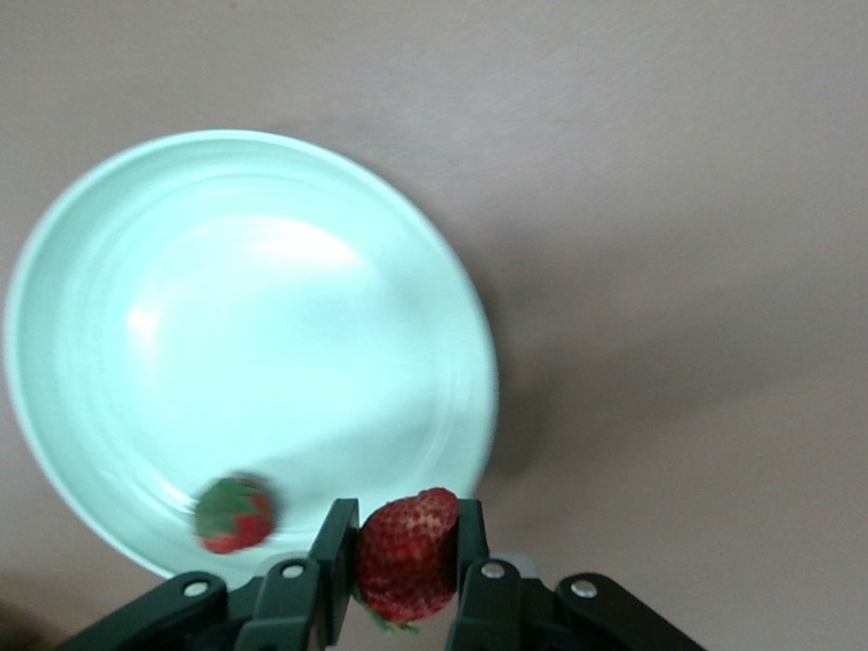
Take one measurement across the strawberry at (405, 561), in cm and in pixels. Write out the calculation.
Actual size ≈ 3.3 cm
Edges: (402, 625), (409, 497)
Apparent size = √((409 - 402)² + (625 - 497)²) = 128 px
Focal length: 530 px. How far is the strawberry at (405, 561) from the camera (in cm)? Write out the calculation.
Depth = focal length · actual size / apparent size = 530 · 3.3 / 128 = 13.7 cm
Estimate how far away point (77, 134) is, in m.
0.22
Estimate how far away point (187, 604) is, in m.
0.10
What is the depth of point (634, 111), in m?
0.20
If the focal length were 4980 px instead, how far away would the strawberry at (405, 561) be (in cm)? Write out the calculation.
Depth = focal length · actual size / apparent size = 4980 · 3.3 / 128 = 128.4 cm
